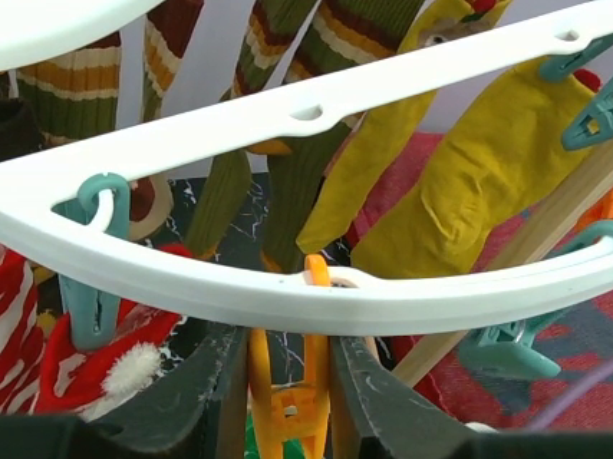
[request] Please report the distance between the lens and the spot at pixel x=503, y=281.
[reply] around 12.7 cm
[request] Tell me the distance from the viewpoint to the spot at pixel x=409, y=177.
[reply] around 71.4 cm
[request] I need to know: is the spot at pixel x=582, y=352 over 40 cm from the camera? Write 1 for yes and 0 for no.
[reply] 1
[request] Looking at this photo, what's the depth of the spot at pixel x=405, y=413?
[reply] around 8.2 cm
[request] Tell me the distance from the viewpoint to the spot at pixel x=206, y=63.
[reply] around 62.4 cm
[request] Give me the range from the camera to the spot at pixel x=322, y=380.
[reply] around 13.3 cm
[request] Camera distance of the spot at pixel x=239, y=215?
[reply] around 72.8 cm
